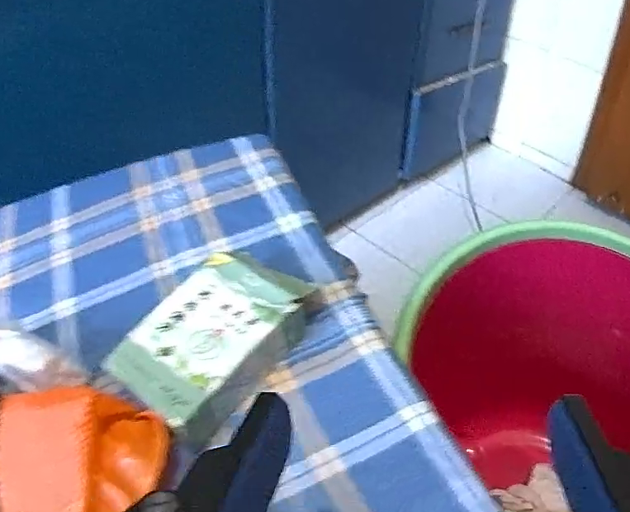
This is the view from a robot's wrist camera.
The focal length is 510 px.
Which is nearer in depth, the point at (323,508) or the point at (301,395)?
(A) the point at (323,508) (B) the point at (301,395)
A
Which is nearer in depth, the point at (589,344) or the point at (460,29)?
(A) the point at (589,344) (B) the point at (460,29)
A
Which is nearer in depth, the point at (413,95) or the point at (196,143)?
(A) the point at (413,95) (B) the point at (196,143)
B
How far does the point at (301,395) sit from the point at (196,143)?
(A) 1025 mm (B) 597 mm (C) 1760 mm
B
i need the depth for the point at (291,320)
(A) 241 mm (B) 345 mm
A
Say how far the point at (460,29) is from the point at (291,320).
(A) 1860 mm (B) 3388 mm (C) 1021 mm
C
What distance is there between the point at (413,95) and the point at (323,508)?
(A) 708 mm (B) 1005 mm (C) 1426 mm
B
